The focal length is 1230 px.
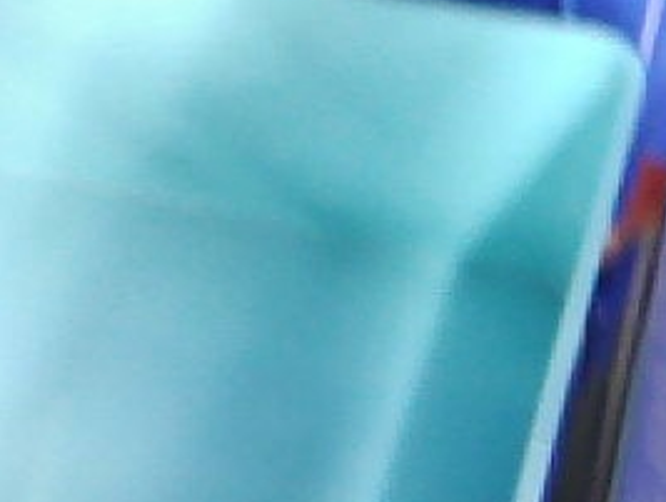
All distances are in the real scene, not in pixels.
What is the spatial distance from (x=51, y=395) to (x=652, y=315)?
0.17 m

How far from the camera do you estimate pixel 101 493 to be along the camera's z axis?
0.34 m

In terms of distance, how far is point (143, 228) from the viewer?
14.78 inches

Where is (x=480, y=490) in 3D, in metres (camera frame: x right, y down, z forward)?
(0.039, 0.065, 0.331)

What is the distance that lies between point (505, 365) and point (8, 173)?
6.33 inches

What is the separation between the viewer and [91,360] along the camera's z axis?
1.169 ft

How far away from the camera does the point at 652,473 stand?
0.993ft

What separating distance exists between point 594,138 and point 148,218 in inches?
5.49

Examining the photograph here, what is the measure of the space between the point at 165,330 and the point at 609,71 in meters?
0.15

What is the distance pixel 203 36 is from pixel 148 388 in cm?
9.8

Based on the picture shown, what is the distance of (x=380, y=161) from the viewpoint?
33.6 centimetres

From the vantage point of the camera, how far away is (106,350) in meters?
0.36

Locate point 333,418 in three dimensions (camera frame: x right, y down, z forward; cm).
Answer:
(0.0, 4.6, 34.4)

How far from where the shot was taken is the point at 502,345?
1.155ft

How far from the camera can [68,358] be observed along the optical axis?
0.36 metres

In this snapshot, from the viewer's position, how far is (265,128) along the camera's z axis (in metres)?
0.34

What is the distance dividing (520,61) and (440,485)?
0.383ft

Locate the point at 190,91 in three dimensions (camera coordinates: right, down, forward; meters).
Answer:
(-0.037, -0.043, 0.340)
